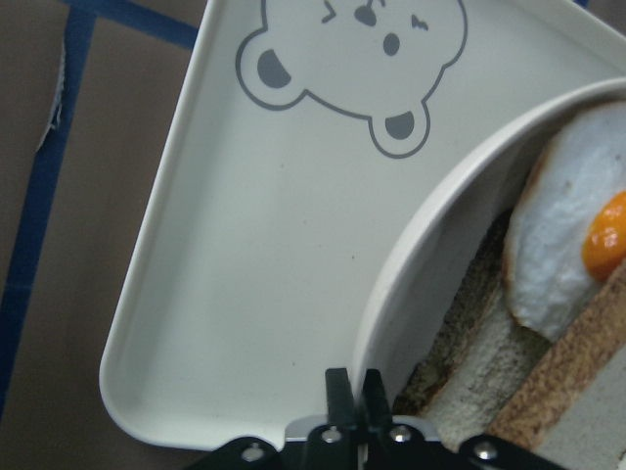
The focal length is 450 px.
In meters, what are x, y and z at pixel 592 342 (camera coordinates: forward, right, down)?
(0.145, 0.088, 0.035)

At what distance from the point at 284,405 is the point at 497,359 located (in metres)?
0.10

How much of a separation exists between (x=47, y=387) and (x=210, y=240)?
0.296 ft

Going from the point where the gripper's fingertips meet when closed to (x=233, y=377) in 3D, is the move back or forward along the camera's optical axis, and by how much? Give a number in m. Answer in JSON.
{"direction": "forward", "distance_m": 0.052}

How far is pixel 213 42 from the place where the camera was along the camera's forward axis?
19.0cm

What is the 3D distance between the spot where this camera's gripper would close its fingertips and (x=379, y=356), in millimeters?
18

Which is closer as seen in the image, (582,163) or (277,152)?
(582,163)

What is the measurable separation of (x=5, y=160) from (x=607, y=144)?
8.62 inches

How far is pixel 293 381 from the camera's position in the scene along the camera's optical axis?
22.3 cm

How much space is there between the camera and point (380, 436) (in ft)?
0.38

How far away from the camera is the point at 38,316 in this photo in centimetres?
18.3

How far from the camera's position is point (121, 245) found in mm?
192

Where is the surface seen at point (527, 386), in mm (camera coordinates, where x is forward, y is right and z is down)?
(154, 72, 52)

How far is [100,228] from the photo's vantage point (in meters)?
0.19

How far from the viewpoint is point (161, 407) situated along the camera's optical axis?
0.20m

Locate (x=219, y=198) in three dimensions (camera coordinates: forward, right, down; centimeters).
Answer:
(19.9, -4.3, -1.6)

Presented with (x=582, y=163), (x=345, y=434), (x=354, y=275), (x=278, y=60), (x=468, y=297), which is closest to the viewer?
(x=345, y=434)

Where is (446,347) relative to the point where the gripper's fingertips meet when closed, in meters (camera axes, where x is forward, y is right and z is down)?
(0.017, 0.039, -0.014)

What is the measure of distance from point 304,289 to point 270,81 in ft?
0.32

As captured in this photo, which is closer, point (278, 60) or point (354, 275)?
point (278, 60)

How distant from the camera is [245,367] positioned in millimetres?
214

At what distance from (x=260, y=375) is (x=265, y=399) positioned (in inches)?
0.50

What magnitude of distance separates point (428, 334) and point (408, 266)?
1.96 inches

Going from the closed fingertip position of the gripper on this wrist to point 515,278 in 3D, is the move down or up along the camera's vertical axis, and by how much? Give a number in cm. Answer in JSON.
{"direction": "up", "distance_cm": 4.2}

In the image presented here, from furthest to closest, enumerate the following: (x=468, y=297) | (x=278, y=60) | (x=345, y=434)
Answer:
1. (x=278, y=60)
2. (x=468, y=297)
3. (x=345, y=434)

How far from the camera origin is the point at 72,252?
18.5cm

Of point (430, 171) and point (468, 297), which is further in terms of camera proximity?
point (430, 171)
